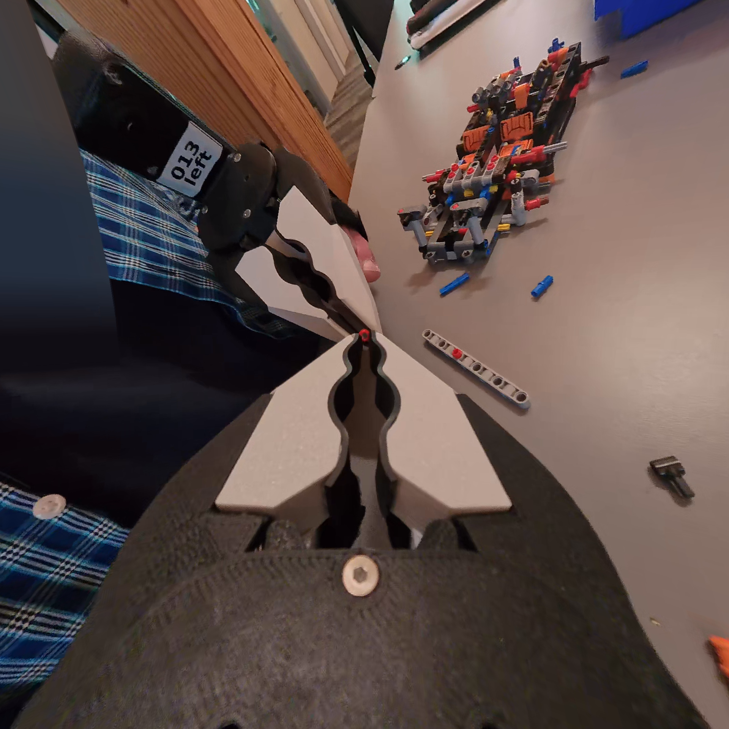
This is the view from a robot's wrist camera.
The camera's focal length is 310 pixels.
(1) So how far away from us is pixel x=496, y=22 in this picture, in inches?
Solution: approximately 16.8 in
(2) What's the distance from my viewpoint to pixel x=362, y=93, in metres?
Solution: approximately 3.262 m
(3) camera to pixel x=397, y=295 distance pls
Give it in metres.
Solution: approximately 0.272 m
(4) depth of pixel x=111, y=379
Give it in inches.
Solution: approximately 7.3 in
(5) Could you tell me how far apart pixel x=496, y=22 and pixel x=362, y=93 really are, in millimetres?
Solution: approximately 3725 mm
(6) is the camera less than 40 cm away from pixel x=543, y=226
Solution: yes
